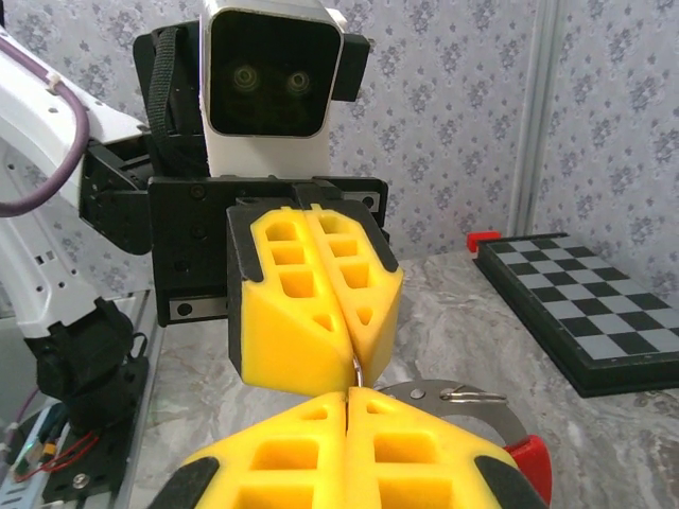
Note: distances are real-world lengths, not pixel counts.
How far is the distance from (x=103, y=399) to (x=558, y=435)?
48.5cm

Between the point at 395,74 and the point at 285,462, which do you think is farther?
the point at 395,74

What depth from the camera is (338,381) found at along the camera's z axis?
107 millimetres

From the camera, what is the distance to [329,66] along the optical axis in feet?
0.45

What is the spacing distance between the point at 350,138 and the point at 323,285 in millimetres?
660

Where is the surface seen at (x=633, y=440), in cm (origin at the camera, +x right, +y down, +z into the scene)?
(30.0, 19.0, 42.0)

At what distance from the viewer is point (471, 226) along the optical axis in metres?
0.89

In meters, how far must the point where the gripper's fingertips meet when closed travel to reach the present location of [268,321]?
0.03

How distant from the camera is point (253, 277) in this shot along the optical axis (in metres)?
0.12

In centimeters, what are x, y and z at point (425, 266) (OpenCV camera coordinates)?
(16.0, 2.2, 78.1)

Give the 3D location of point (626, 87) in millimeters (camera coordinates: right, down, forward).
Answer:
(440, -258, 631)

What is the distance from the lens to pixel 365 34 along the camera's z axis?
0.68 m

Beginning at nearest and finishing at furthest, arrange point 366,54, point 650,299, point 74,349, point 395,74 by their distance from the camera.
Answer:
point 366,54 < point 74,349 < point 650,299 < point 395,74

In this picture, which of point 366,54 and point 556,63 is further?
point 556,63

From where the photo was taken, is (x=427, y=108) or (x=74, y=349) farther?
(x=427, y=108)

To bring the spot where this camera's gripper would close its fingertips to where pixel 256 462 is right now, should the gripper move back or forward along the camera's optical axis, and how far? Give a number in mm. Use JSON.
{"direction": "back", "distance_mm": 26}

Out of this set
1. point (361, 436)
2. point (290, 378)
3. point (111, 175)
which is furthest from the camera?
point (111, 175)

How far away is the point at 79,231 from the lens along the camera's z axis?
68.3 centimetres

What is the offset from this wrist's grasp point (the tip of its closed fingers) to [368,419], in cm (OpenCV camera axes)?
(0.4, -0.5, -1.7)

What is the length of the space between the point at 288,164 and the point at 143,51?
120mm

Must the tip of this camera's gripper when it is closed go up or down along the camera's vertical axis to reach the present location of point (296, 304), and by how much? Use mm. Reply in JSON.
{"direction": "up", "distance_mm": 22}

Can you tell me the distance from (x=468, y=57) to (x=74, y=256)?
0.77 meters

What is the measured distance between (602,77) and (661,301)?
0.37 meters

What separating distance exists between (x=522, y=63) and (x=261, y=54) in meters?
0.79

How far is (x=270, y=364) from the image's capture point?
0.384 ft

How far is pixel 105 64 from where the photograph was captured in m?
0.61

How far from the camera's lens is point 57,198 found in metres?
0.65
